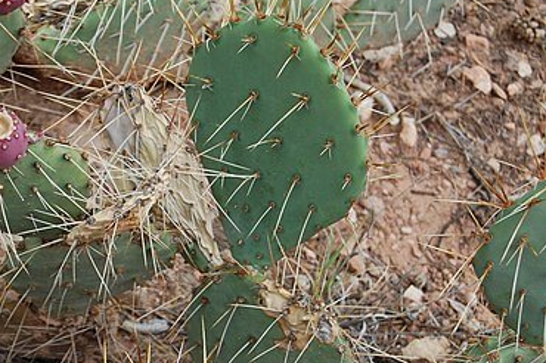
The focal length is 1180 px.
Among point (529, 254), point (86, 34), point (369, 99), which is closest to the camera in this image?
point (529, 254)

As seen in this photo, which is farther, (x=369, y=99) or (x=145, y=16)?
(x=369, y=99)

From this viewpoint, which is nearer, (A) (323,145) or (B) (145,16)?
(A) (323,145)

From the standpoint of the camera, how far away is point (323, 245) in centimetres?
272

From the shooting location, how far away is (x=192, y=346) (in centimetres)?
215

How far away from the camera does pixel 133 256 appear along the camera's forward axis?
6.89ft

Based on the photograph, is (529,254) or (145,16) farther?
(145,16)

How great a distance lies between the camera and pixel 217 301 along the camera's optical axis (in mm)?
2069

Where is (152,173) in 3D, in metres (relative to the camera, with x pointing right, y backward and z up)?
(-0.20, -2.00, 0.01)

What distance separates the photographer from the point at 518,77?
3.22 meters

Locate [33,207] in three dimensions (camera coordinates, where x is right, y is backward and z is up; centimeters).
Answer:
(-39, -193, -4)

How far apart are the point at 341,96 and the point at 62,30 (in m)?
0.85

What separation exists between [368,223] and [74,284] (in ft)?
2.93

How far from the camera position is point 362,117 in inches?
118

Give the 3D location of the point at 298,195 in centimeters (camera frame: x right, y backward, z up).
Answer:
(4, -199, -2)

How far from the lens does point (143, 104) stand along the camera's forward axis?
206cm

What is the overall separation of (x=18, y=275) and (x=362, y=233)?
36.6 inches

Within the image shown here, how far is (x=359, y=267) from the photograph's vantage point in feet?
8.83

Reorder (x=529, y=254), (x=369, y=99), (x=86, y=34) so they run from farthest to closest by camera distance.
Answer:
(x=369, y=99) → (x=86, y=34) → (x=529, y=254)

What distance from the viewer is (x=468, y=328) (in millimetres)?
2647

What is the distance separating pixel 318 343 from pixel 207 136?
0.40 m

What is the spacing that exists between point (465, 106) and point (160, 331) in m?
1.13

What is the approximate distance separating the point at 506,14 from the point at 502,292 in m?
1.56
